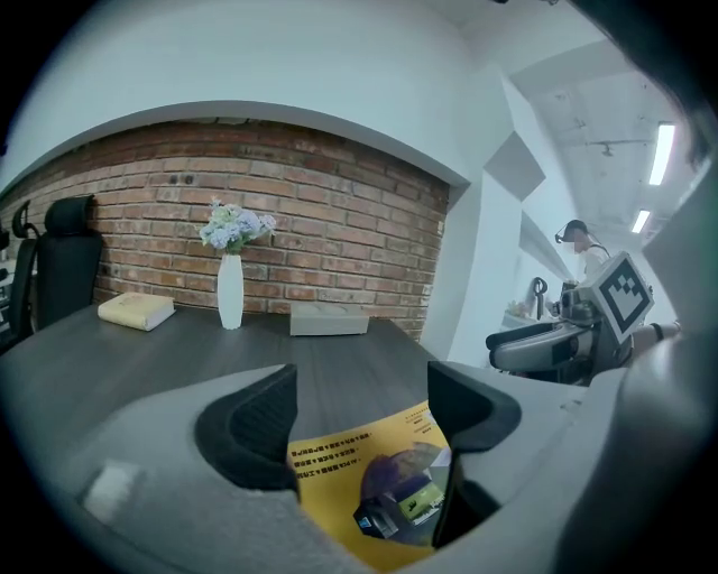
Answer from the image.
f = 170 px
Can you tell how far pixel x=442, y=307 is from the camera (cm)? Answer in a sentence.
I'd estimate 73.8 centimeters.
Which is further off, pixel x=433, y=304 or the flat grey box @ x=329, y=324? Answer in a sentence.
Pixel x=433, y=304 is further away.
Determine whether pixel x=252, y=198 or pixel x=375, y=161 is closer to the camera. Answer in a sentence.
Pixel x=252, y=198 is closer.
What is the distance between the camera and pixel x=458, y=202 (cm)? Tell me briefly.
67.7 centimeters, roughly.
